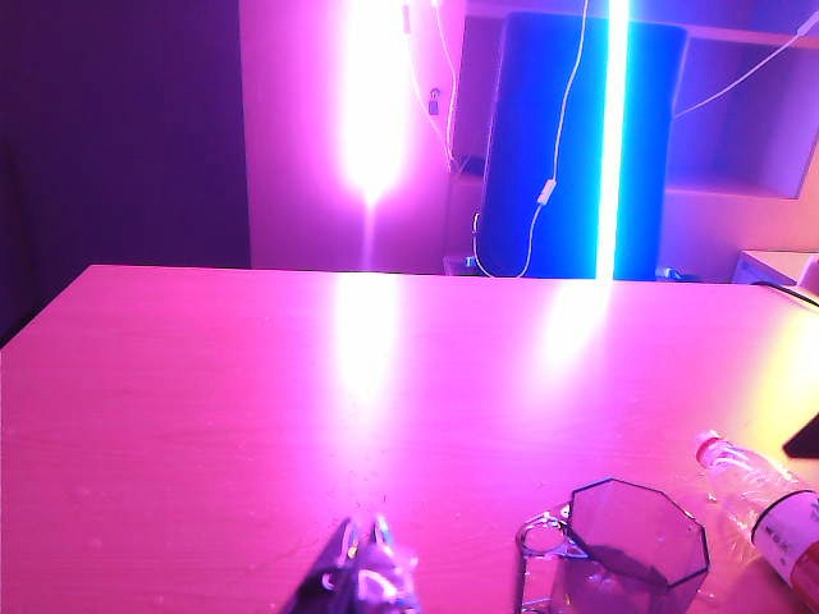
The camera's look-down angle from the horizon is 25 degrees.
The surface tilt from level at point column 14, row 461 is 0 degrees.
